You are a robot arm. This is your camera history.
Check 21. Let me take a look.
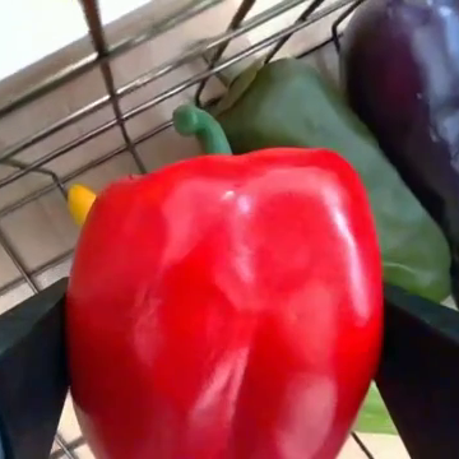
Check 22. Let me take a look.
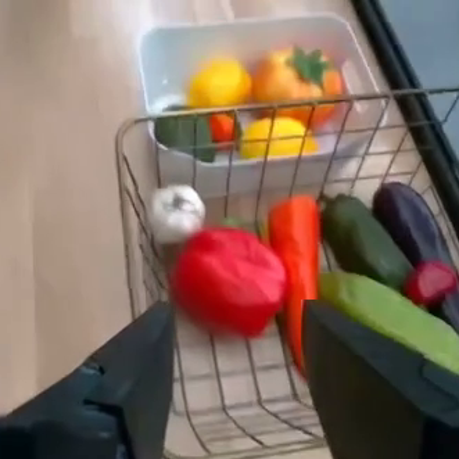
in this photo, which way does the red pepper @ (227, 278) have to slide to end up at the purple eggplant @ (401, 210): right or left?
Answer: right
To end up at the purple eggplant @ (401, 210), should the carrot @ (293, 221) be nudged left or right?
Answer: right
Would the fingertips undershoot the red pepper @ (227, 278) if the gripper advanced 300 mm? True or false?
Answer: false
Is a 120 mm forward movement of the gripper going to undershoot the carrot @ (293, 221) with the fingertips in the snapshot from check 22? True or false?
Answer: true
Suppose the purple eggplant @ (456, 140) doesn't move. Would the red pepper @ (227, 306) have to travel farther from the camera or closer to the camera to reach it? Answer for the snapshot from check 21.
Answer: farther
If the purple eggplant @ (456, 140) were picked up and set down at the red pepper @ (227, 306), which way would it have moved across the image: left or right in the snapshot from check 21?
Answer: left
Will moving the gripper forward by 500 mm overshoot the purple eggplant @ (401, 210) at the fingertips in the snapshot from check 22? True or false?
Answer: true
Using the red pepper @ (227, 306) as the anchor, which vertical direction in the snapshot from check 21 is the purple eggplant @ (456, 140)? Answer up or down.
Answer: up
